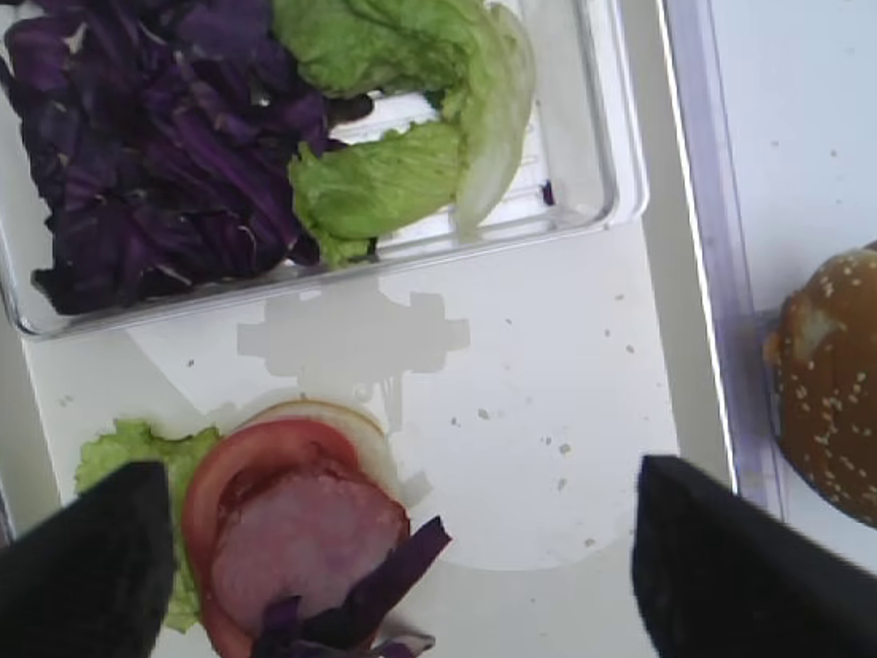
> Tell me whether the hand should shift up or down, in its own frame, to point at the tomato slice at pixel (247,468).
down
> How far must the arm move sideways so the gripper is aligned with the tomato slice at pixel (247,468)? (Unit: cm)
5.0 to the left
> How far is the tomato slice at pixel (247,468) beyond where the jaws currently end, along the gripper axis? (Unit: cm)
12.1
